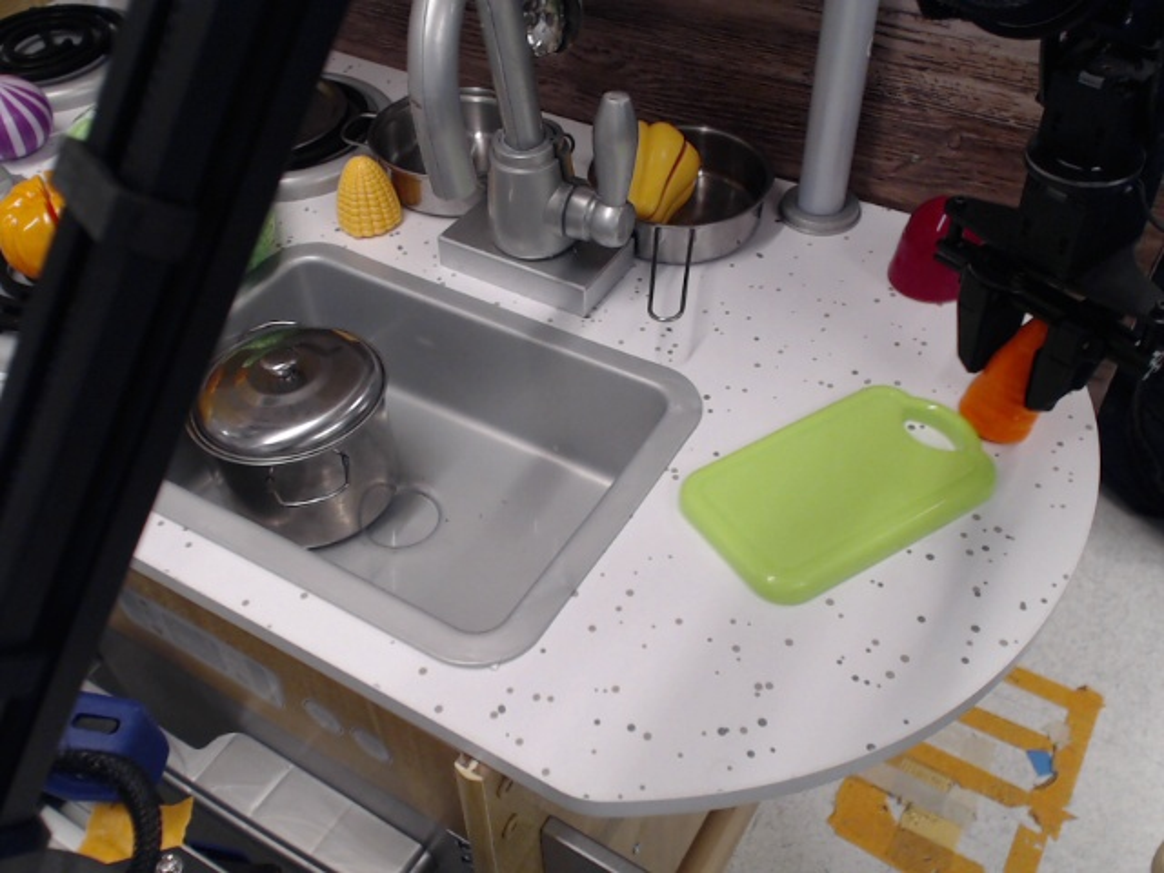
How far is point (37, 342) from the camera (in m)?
0.165
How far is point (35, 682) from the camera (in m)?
0.181
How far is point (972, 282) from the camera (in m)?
0.454
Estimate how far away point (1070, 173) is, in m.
0.389
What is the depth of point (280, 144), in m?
0.160
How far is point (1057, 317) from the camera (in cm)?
43.7
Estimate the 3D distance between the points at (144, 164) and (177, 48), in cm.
1.6
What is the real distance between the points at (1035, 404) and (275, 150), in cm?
37.7
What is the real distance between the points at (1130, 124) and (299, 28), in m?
0.322
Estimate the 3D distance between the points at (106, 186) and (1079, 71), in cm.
33.2
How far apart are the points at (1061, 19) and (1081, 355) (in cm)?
16.4
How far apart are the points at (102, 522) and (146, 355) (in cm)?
3.0
